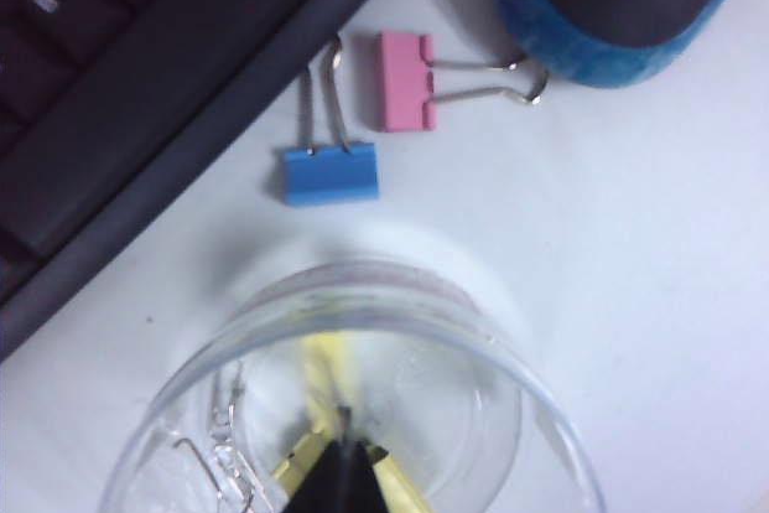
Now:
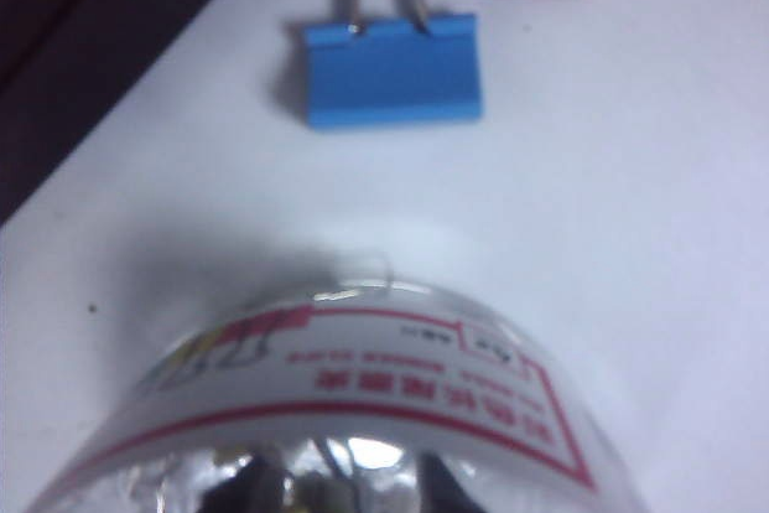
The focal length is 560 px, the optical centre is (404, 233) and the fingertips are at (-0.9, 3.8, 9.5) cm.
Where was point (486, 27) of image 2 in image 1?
[380, 149]
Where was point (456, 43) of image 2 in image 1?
[364, 158]
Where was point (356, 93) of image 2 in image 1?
[311, 184]
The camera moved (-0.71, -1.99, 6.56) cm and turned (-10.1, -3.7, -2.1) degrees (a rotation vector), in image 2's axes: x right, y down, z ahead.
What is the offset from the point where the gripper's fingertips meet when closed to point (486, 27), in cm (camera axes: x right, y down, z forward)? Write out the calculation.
Match in image 1: (380, 149)
Lens distortion: small
Corrected for the turn = (380, 149) rotated by (10.1, 3.7, 2.1) degrees = (421, 44)
Shift in x = 421 - 486 = -65 px
Pixels from centre = 421 - 404 = 17 px
Depth = (focal length * move right - pixels from centre * move ahead) / shift = (560 * (-0.71) - 17 * 6.56) / (-65) = (-397.6 - 111.52) / (-65) = -509.12 / (-65) = 7.8 cm
Right of the camera = (x - centre x) * depth / focal length = (486 - 404) * 7.8 / 560 = 1.1 cm
Down from the camera = (y - centre y) * depth / focal length = (27 - 233) * 7.8 / 560 = -2.9 cm
From the fingertips = (right, down, depth) - fingertips = (1.1, -2.9, 7.8) - (-0.9, 3.8, 9.5) = (2.0, -6.7, -1.7) cm
Between the fingers? no
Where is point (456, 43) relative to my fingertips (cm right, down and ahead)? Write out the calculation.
Match in image 1: (364, 158)
Lens distortion: small
Corrected for the turn = (364, 158) rotated by (10.1, 3.7, 2.1) degrees = (404, 53)
Shift in x = 404 - 456 = -52 px
Pixels from centre = 404 - 404 = 0 px
Depth = (focal length * move right - pixels from centre * move ahead) / shift = (560 * (-0.71) - 0 * 6.56) / (-52) = (-397.6 - 0) / (-52) = -397.6 / (-52) = 7.6 cm
Right of the camera = (x - centre x) * depth / focal length = (456 - 404) * 7.6 / 560 = 0.7 cm
Down from the camera = (y - centre y) * depth / focal length = (43 - 233) * 7.6 / 560 = -2.6 cm
From the fingertips = (right, down, depth) - fingertips = (0.7, -2.6, 7.6) - (-0.9, 3.8, 9.5) = (1.6, -6.4, -1.9) cm
Between the fingers? no
